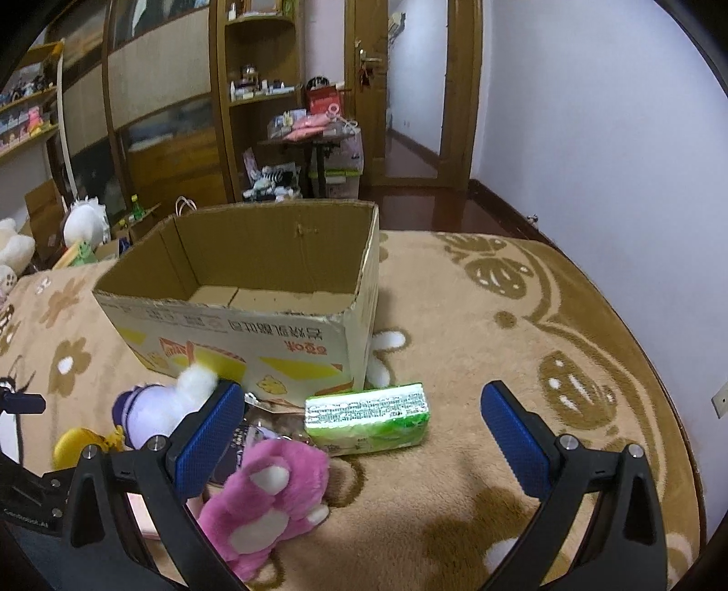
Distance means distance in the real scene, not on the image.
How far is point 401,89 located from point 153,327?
198.8 cm

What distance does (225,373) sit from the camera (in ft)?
0.646

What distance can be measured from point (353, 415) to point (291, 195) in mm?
1294

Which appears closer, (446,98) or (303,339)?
(303,339)

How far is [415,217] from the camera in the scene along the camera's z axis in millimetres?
1586

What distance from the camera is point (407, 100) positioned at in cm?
152.9

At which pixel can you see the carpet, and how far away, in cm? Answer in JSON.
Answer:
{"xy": [501, 364], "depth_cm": 23.3}

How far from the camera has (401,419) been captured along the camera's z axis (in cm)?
15.4

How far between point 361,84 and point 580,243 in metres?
1.547

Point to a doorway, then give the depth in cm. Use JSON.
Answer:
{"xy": [410, 91], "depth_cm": 148.2}

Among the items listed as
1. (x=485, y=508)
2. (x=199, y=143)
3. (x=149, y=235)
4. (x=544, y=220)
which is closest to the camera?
(x=485, y=508)

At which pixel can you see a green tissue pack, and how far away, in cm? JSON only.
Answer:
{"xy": [369, 414], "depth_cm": 15.7}

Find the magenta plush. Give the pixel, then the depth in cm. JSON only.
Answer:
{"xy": [269, 491], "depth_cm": 11.0}

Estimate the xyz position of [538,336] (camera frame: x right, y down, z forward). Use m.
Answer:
(0.185, 0.036, 0.254)

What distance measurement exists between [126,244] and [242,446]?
117.0 cm

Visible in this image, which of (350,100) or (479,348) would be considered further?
(350,100)

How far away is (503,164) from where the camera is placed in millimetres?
1507

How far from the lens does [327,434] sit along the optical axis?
0.152 metres

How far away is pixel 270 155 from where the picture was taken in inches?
52.16

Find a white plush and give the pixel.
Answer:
(87,223)

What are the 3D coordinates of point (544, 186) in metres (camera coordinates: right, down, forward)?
(0.955, -0.606, 1.159)

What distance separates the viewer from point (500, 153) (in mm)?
1498
